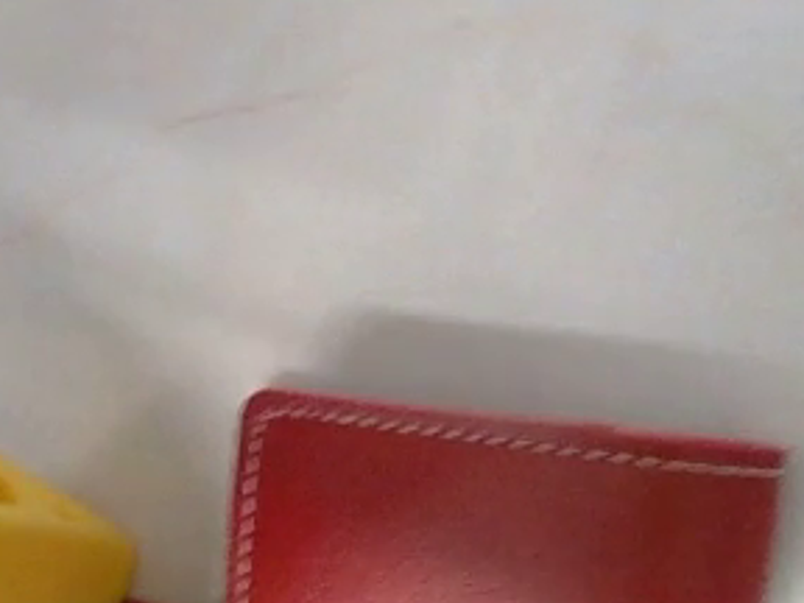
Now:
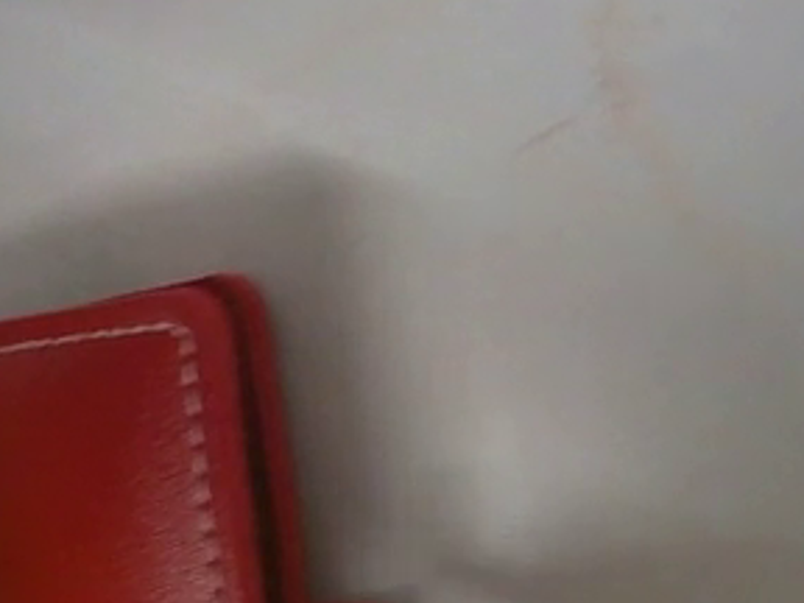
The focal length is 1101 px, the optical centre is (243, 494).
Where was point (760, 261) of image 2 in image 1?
out of view
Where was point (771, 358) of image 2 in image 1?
out of view
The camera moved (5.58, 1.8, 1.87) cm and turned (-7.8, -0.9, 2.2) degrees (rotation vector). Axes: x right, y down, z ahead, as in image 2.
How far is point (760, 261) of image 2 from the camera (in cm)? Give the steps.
In image 1: out of view, so can't triangulate
Depth by eye ~ 9.8 cm
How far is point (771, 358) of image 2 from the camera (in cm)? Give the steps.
In image 1: out of view, so can't triangulate
Depth by eye ~ 9.9 cm
